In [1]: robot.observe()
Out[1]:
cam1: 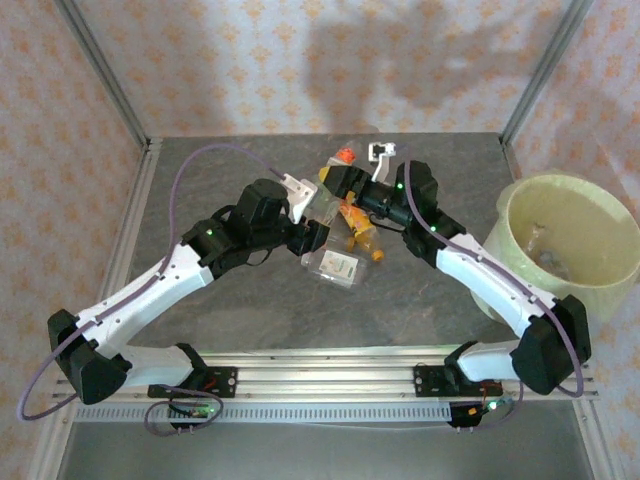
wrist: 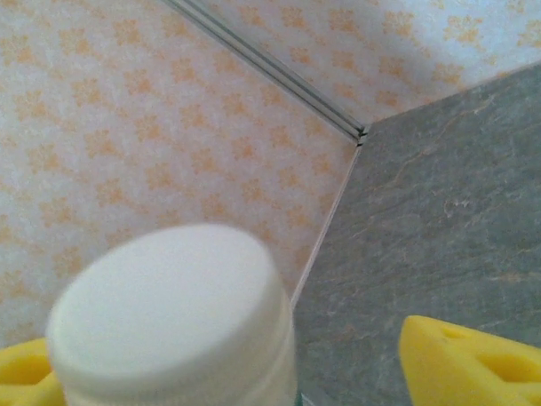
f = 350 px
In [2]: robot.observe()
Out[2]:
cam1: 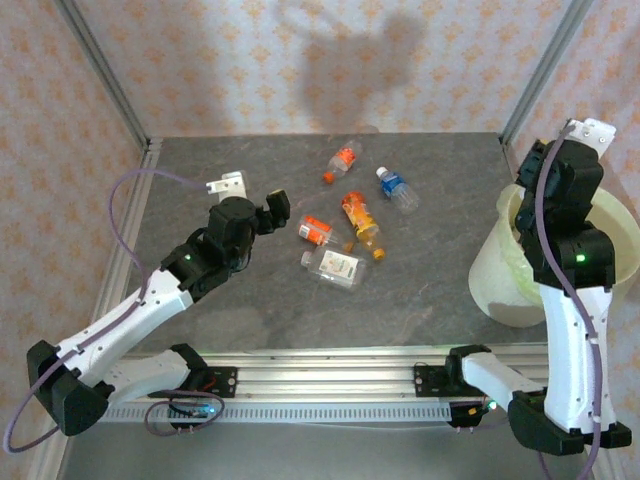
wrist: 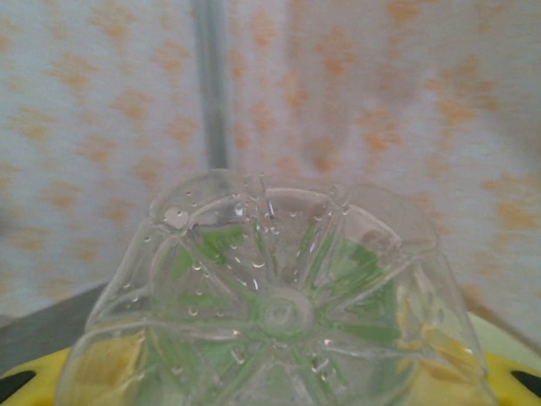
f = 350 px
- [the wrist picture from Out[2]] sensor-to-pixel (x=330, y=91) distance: 0.384 m
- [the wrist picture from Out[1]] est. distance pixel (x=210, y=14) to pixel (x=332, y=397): 0.728 m
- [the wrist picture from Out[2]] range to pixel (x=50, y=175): 0.536 m
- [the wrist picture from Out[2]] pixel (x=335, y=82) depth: 0.374 m
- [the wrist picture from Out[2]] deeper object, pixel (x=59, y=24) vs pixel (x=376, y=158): pixel (x=59, y=24)
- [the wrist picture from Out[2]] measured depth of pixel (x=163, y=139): 0.613 m
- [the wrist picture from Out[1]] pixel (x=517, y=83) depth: 0.491 m
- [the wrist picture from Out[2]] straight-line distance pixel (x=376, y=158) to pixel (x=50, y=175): 0.487 m
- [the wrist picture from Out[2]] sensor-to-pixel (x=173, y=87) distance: 0.575 m
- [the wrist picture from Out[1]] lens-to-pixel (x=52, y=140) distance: 0.605 m
